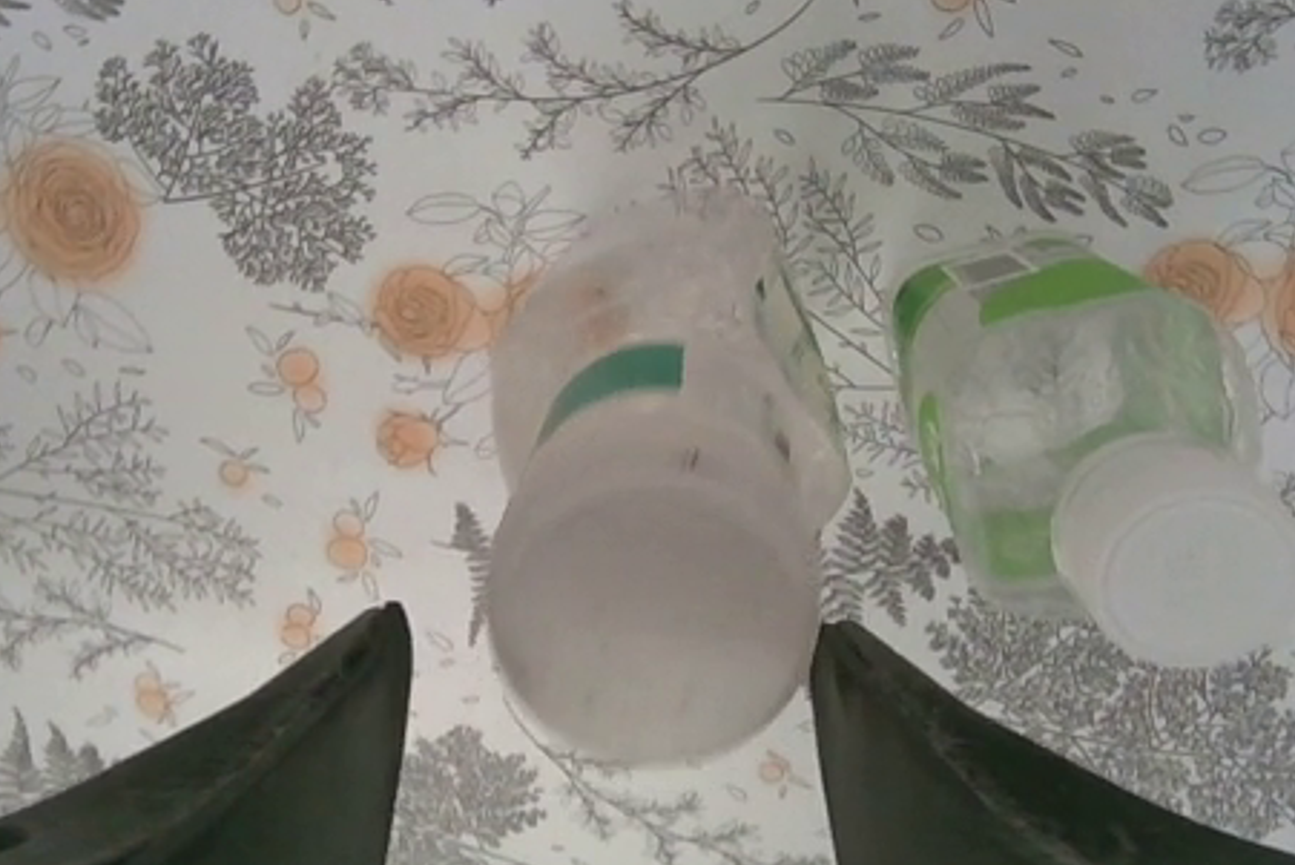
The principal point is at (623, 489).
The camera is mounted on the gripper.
Find the short green bottle in the camera frame (x right, y down, z forward) and report its coordinates in centimetres.
7.5, -1.2, 19.8
